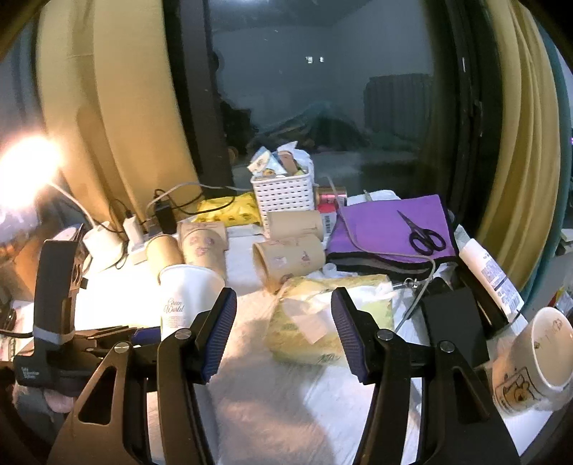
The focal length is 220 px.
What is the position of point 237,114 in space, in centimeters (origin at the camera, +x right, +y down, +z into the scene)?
(-10.2, -26.6, 42.8)

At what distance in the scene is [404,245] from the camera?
288 mm

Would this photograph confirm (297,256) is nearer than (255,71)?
Yes

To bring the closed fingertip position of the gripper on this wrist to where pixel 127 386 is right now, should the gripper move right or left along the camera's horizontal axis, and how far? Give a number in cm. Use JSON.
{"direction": "left", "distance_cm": 5.1}

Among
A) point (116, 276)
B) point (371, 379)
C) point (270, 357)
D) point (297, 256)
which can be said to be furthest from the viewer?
point (116, 276)

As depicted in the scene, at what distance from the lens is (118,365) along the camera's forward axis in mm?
51

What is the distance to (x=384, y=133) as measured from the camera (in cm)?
56.0

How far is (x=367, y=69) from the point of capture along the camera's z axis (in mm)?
444

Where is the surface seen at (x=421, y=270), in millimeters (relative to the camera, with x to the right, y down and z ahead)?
(186, 48, 253)

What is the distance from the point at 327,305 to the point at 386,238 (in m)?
0.18

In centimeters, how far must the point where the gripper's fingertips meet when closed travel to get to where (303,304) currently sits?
7.6

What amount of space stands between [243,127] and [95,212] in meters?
0.41

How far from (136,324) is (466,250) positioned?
0.48 m

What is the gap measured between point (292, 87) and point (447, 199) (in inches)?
28.49

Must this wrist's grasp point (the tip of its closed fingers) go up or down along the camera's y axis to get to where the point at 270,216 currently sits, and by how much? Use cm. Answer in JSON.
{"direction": "up", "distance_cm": 6.4}

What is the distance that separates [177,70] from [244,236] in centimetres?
39.1

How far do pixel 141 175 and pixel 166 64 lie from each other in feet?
0.76

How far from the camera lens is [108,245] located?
40.8 centimetres

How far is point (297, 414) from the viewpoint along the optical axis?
0.16 metres

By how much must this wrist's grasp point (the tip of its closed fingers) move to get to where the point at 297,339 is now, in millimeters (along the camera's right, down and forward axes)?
(11, 57, 51)

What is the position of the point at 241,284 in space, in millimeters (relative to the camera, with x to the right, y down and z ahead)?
(-63, 74, 319)

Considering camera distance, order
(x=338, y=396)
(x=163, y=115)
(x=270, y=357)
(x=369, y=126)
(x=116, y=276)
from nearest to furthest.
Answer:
(x=338, y=396) < (x=270, y=357) < (x=163, y=115) < (x=116, y=276) < (x=369, y=126)

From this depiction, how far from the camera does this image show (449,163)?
64.4 cm

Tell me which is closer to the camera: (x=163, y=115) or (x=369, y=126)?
(x=163, y=115)

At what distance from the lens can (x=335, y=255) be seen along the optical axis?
0.30 meters

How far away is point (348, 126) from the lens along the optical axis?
521 mm

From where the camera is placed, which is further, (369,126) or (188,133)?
(369,126)
